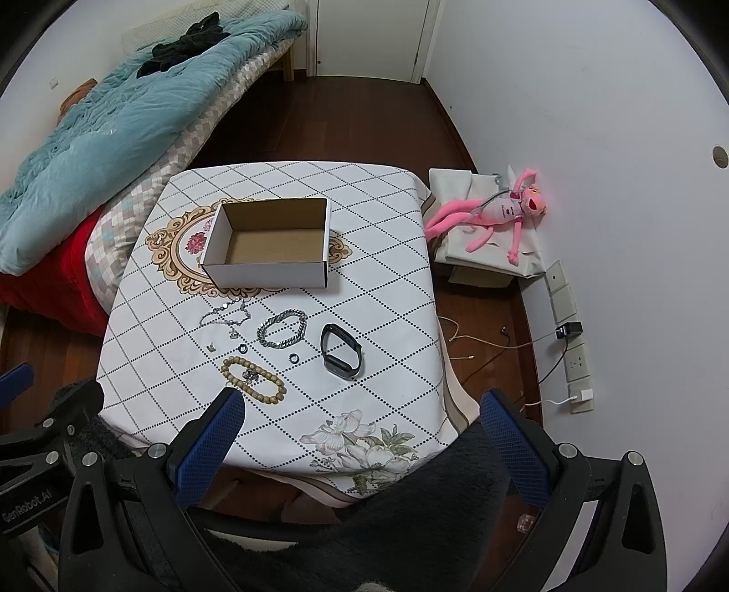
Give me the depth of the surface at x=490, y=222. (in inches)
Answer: 33.1in
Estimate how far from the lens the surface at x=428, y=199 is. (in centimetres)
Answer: 61.7cm
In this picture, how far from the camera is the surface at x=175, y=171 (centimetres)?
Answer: 55.1cm
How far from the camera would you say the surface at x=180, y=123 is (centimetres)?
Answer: 50.8cm
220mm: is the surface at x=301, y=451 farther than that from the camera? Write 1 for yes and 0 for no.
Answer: 1
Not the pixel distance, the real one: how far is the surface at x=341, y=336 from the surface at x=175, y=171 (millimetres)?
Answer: 629mm
